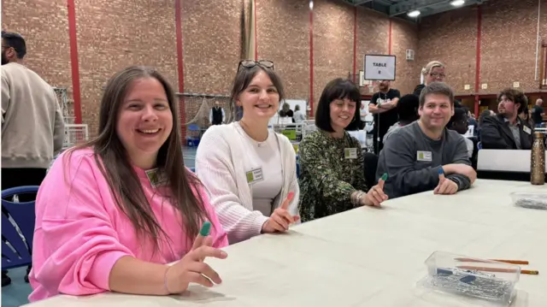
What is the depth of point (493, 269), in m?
0.93
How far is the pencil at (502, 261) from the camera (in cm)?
100.2
